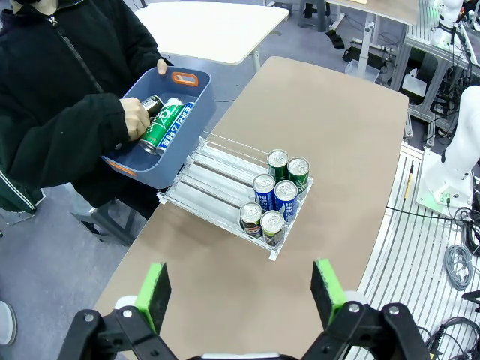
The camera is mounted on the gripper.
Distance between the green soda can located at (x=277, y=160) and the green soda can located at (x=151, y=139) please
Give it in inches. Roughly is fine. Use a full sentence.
Measured in 3D, the distance from the green soda can located at (x=277, y=160) to the green soda can located at (x=151, y=139) is 11 inches.

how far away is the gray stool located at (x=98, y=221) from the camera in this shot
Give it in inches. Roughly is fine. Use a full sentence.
The camera is separated from the gray stool located at (x=98, y=221) by 56 inches.

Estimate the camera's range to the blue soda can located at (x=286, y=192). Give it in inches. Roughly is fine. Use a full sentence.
The depth of the blue soda can located at (x=286, y=192) is 23 inches.

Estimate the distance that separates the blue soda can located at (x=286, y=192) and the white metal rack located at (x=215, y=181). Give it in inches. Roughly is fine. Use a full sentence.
The straight-line distance between the blue soda can located at (x=286, y=192) and the white metal rack located at (x=215, y=181) is 10 inches.

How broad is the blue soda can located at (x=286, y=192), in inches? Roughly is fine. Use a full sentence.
The width across the blue soda can located at (x=286, y=192) works out to 2 inches.

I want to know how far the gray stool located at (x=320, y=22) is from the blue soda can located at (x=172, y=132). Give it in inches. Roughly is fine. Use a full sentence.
The 3D distance between the gray stool located at (x=320, y=22) and the blue soda can located at (x=172, y=132) comes to 111 inches.

